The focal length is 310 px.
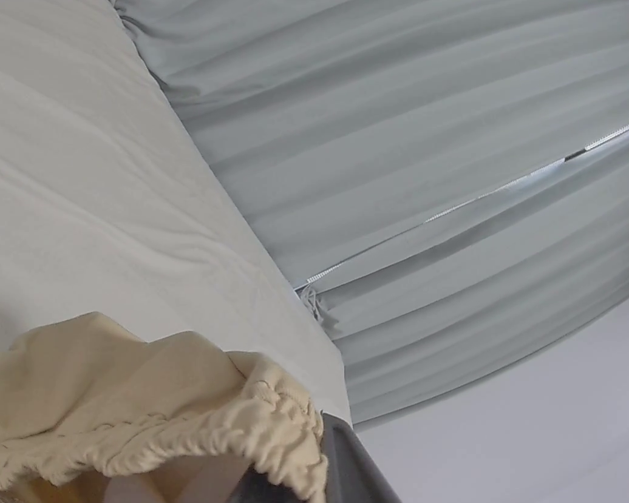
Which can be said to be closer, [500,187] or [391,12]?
[391,12]

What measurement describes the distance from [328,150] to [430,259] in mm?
691

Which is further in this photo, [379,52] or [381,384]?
[381,384]

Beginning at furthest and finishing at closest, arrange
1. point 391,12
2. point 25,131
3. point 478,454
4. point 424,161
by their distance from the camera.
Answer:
point 478,454 → point 424,161 → point 391,12 → point 25,131

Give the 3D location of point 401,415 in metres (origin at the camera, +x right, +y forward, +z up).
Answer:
(0.621, 2.047, -1.164)

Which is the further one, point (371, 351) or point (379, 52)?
point (371, 351)

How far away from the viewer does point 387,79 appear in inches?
40.12

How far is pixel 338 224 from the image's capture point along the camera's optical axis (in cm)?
132.1

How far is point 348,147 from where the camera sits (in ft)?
3.758

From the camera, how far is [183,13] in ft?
2.772

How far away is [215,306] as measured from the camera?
0.746 m

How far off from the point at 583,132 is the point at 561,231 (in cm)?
50.2

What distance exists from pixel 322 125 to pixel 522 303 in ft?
4.857

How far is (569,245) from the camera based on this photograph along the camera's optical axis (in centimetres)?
143.7

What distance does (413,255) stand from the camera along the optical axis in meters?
1.433

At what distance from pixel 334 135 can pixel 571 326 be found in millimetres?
2040

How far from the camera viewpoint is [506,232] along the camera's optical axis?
4.394ft

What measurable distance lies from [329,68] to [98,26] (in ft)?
2.485

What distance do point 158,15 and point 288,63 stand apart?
0.479 metres

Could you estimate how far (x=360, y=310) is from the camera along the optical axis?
1.546 meters

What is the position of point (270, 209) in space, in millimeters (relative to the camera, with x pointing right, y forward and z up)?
(-180, 1274, 174)

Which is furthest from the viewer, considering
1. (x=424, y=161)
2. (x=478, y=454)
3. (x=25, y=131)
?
(x=478, y=454)

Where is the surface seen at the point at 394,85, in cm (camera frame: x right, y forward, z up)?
(28.7, 103.2, 59.4)
